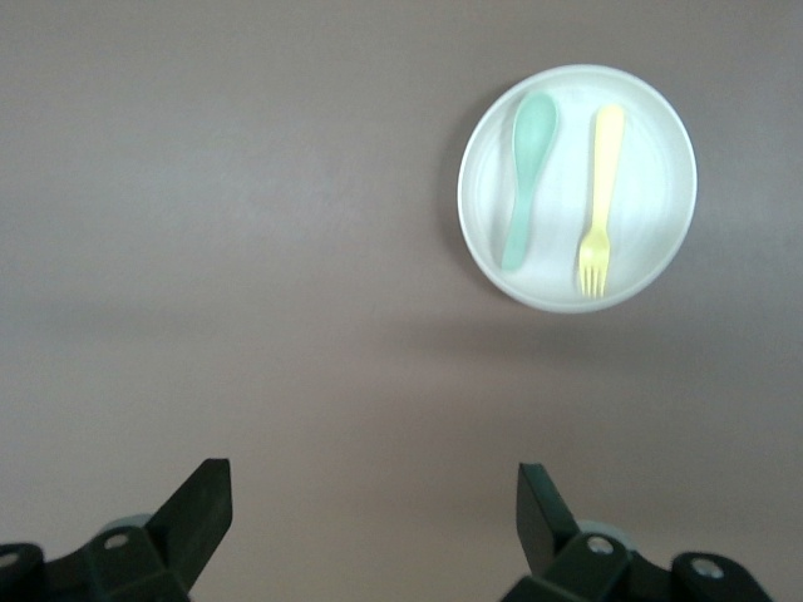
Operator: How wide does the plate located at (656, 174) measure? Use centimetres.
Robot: Maybe 20 centimetres.
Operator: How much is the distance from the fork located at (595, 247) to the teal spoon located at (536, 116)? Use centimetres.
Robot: They're about 12 centimetres apart.
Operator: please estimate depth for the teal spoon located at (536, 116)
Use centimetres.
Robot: Estimated at 40 centimetres.
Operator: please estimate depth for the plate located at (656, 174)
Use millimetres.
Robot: Somewhere near 423 millimetres.
